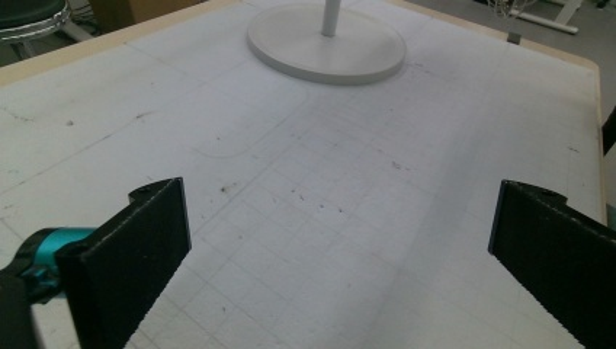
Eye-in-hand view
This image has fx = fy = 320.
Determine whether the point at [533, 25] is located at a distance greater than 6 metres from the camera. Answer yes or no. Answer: no
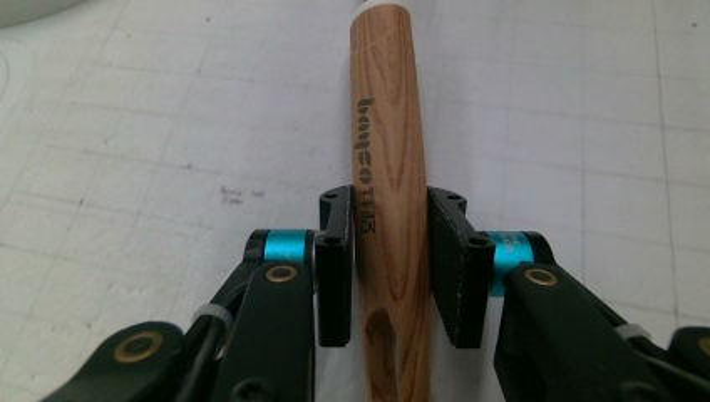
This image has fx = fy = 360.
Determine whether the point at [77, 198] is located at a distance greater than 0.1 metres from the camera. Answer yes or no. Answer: yes
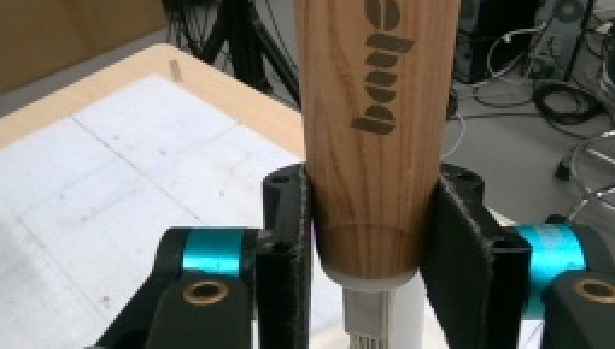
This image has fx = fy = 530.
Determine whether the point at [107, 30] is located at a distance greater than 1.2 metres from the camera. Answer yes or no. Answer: yes
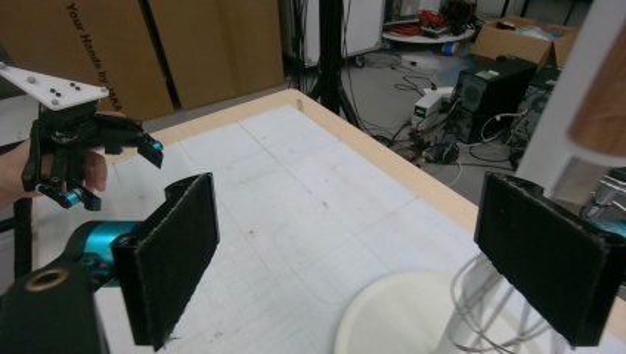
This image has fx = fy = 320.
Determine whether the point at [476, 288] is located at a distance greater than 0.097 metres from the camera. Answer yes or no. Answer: yes
